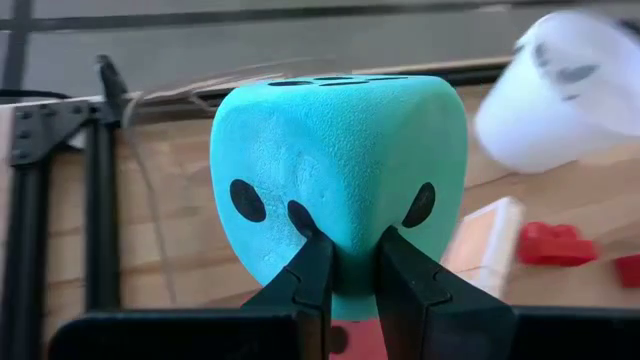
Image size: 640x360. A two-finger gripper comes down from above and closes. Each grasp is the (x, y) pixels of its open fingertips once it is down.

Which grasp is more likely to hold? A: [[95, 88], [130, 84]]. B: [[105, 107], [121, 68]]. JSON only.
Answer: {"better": "A", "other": "slips"}

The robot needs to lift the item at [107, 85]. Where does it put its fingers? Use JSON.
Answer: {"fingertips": [[91, 90], [134, 84]]}

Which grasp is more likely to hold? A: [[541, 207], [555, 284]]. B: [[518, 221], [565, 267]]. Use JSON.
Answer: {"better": "A", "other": "slips"}

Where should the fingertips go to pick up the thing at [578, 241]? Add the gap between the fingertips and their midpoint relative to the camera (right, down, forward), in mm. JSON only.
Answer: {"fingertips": [[543, 215], [555, 275]], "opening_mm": 62, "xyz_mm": [237, 64, 336]}

